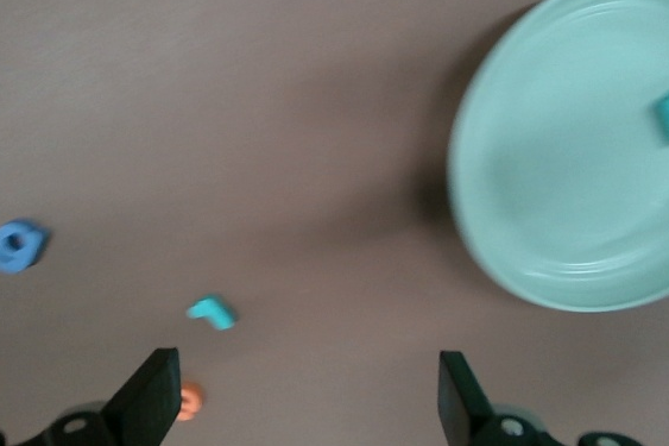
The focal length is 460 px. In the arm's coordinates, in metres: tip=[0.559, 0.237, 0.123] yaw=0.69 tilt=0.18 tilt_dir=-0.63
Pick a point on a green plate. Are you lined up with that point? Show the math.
Green plate: pixel (587, 211)
Where the gripper would land: (315, 233)
Gap right in the picture ≈ 0.172 m
Gap up in the picture ≈ 0.011 m
Picture right, in the arm's axes = (cos(yaw), sin(yaw)) = (cos(0.69), sin(0.69)) = (0.771, 0.637)
Picture up, in the arm's axes = (-sin(yaw), cos(yaw)) = (-0.637, 0.771)
Move = gap right * picture right + gap up * picture up = 0.172 * (0.771, 0.637) + 0.011 * (-0.637, 0.771) = (0.126, 0.118) m
Goal = tip + move = (0.559, 0.237) + (0.126, 0.118) = (0.685, 0.355) m
Length of the move = sqrt(0.126^2 + 0.118^2) = 0.173 m
Lined up (within 0.02 m)? 0.173 >= 0.02, so no
